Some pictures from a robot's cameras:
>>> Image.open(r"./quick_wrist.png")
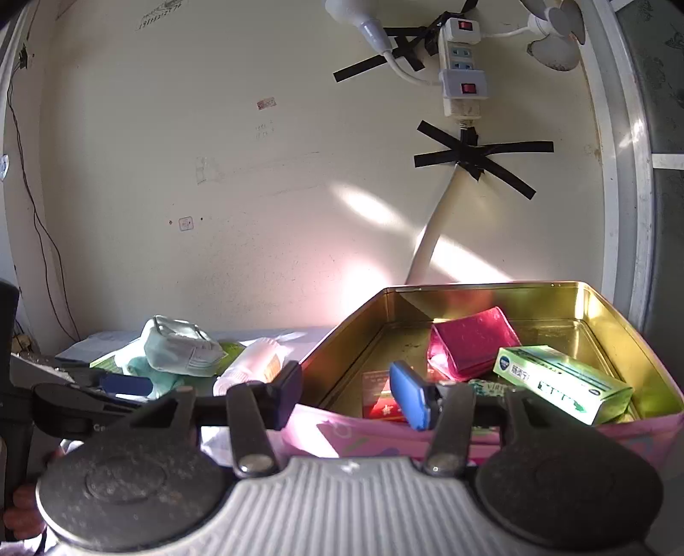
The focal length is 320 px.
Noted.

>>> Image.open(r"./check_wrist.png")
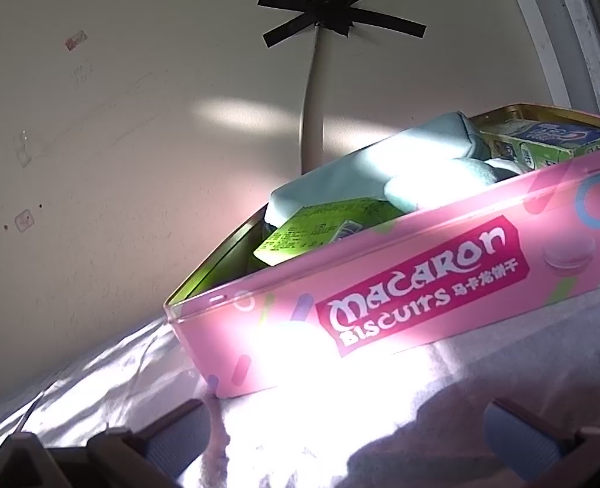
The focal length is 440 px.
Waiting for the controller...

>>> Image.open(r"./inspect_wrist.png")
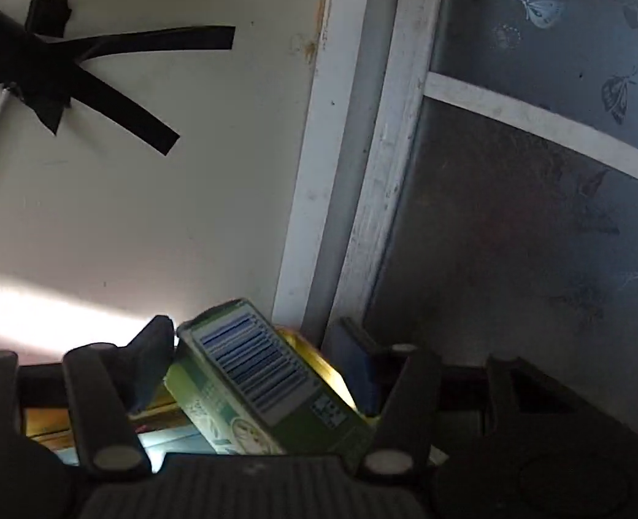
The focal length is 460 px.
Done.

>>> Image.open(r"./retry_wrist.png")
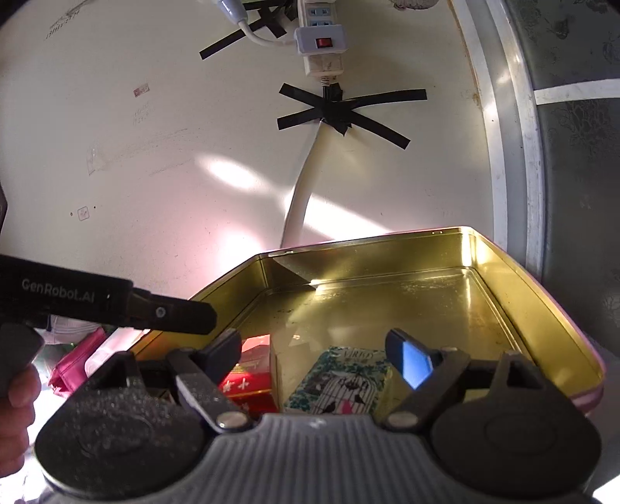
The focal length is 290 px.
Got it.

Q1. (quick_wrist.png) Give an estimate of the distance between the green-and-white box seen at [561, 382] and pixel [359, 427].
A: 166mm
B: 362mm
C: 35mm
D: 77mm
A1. A: 166mm

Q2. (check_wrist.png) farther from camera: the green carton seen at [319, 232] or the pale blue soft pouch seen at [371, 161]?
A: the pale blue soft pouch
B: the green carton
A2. A: the pale blue soft pouch

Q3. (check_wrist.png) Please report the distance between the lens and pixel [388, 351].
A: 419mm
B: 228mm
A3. B: 228mm

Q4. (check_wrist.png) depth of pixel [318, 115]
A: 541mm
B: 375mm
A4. A: 541mm

